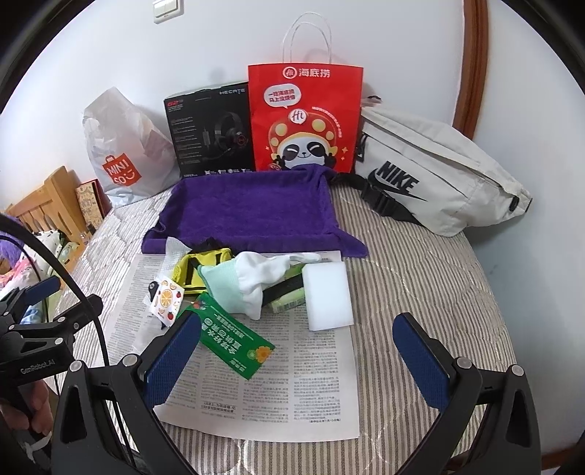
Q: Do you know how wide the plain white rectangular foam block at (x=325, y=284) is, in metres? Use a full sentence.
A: Width-wise, the plain white rectangular foam block at (x=325, y=284) comes in at 0.054 m.
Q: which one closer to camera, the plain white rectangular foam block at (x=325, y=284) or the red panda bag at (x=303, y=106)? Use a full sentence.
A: Between the plain white rectangular foam block at (x=325, y=284) and the red panda bag at (x=303, y=106), the one that comes first in depth is the plain white rectangular foam block.
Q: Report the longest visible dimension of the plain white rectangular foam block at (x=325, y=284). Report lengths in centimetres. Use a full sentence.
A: The estimated length of the plain white rectangular foam block at (x=325, y=284) is 8.0 cm.
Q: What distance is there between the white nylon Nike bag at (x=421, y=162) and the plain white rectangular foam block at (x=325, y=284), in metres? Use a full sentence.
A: The distance of the white nylon Nike bag at (x=421, y=162) from the plain white rectangular foam block at (x=325, y=284) is about 0.295 m.
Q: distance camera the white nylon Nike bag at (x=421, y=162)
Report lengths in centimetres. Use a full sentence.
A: The white nylon Nike bag at (x=421, y=162) appears at a camera distance of 35.1 cm.
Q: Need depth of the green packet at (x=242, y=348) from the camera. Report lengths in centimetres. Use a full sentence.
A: The depth of the green packet at (x=242, y=348) is 24.9 cm.
